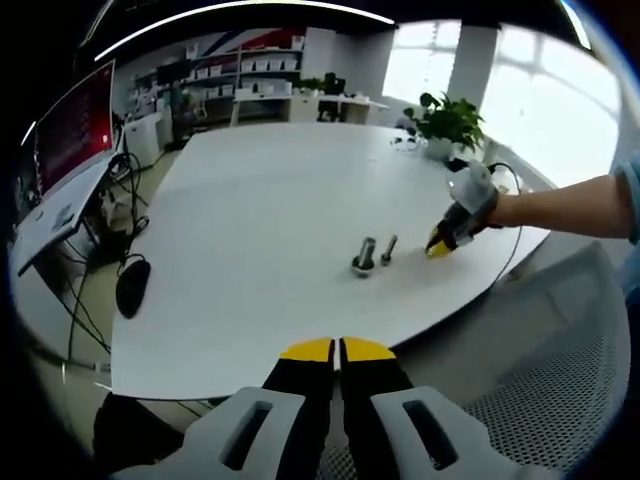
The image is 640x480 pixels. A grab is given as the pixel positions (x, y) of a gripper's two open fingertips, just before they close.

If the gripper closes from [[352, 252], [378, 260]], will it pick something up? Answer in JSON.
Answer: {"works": true}

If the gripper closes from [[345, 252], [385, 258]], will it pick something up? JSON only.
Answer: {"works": true}

